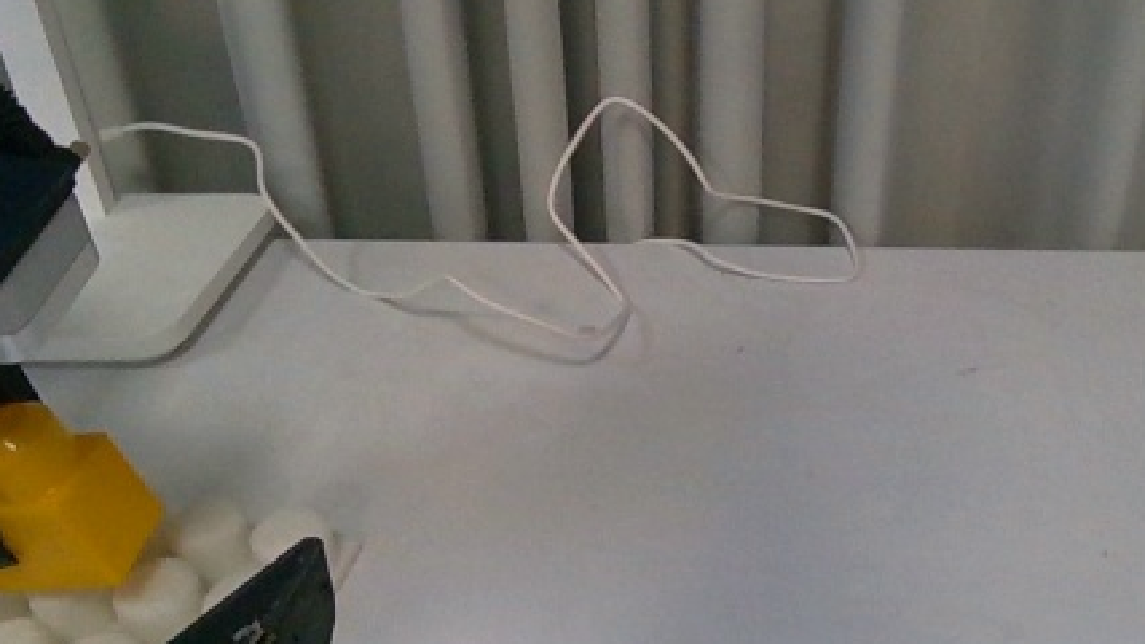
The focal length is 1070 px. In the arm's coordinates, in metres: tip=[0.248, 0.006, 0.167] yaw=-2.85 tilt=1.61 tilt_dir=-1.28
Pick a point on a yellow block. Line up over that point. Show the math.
Yellow block: pixel (60, 495)
Spot straight below the gripper: below the image
Offset right in the image ≈ -0.182 m
Offset up in the image ≈ 0.164 m
Image right, in the arm's axes = (cos(yaw), sin(yaw)) = (cos(-2.85), sin(-2.85)) = (-0.958, -0.287)
Image up, in the arm's axes = (-sin(yaw), cos(yaw)) = (0.287, -0.958)
Move = offset right × image right + offset up × image up = -0.182 × (-0.958, -0.287) + 0.164 × (0.287, -0.958) = (0.221, -0.105) m
Target = tip + move = (0.248, 0.006) + (0.221, -0.105) = (0.469, -0.099) m
Length of the move = √(0.221² + (-0.105)²) = 0.245 m
Already lined up (within 0.02 m)? 0.245 ≥ 0.02, so no
